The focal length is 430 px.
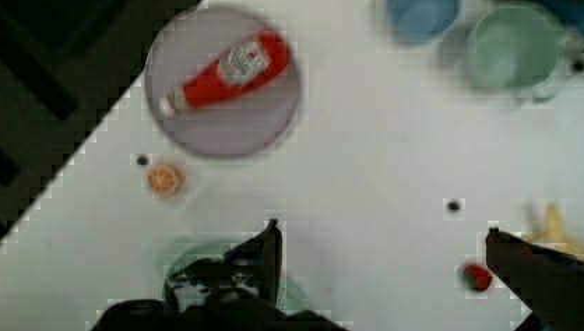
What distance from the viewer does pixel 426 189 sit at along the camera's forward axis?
0.695m

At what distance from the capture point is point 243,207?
2.234ft

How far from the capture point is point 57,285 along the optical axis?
67.1 cm

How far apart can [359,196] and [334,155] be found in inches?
3.01

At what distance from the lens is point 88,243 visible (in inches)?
26.41

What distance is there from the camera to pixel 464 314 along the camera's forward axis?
699 millimetres

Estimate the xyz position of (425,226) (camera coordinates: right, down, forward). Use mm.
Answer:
(215, 99, 697)

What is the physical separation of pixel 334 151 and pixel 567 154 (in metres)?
0.378

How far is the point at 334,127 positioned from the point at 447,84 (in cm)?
19.3

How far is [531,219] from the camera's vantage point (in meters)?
0.702

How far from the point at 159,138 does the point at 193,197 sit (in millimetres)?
104

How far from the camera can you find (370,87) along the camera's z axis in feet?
2.231

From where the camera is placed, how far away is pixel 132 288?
676mm

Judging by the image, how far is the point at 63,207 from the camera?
66.4cm

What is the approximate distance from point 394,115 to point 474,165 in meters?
0.155

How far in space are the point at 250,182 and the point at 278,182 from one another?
4.4 centimetres

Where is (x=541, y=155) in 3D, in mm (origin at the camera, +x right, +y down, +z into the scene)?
(403, -16, 694)

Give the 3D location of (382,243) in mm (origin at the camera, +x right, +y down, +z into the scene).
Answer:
(145, 126, 693)
